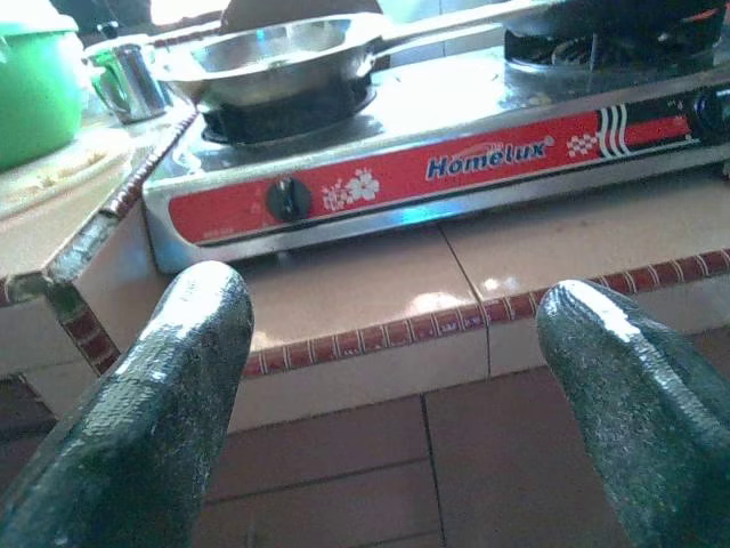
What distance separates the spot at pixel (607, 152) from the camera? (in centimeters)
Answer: 40.4 cm
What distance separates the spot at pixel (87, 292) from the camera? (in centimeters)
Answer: 31.4 cm
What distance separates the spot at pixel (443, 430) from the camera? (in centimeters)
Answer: 50.1 cm
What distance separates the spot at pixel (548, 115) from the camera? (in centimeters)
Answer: 40.4 cm
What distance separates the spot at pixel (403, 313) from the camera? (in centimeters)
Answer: 35.5 cm
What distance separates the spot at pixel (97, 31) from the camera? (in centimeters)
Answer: 79.2 cm
